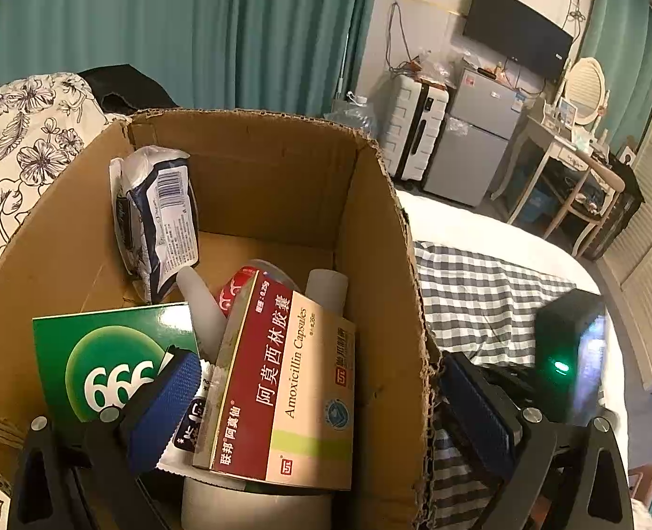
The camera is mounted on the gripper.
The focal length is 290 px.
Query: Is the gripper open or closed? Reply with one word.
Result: Open
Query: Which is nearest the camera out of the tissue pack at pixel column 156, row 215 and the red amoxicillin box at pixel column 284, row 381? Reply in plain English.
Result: Of the two, the tissue pack at pixel column 156, row 215 and the red amoxicillin box at pixel column 284, row 381, the one nearest the camera is the red amoxicillin box.
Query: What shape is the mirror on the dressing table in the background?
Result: The mirror is oval.
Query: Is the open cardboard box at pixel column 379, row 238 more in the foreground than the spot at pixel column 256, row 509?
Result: No.
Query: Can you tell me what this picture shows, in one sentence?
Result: A gripper reaches over a cardboard box filled with packaged items, including a medicine box and a green carton, with a bed and furniture in the room behind it.
